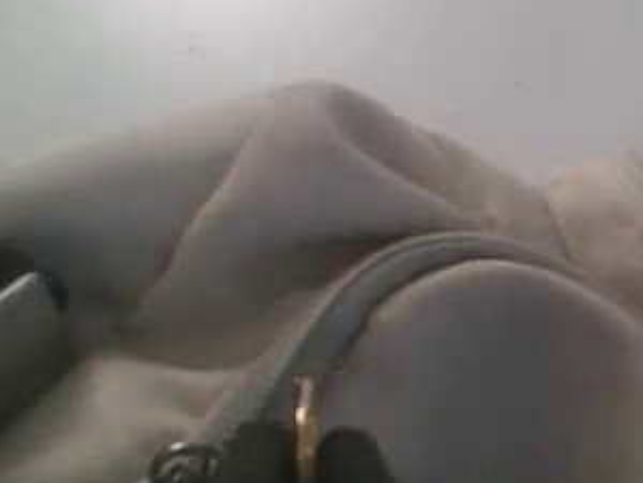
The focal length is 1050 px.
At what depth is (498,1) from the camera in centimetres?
43.9

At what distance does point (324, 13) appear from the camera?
46.2 centimetres

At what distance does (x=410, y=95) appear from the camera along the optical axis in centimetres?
42.2

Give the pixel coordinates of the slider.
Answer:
[185,464]

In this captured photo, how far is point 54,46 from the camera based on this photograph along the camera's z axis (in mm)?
501

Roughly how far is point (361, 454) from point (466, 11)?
356mm

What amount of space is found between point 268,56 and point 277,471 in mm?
369

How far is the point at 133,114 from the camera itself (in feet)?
1.505

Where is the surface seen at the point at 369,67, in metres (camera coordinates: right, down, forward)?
(0.020, -0.072, 0.436)

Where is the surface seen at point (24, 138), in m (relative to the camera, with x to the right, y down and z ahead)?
(-0.132, -0.046, 0.469)

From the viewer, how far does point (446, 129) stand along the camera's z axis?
40.7 cm

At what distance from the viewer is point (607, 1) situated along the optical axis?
1.384 ft

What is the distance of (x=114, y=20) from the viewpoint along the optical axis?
499mm
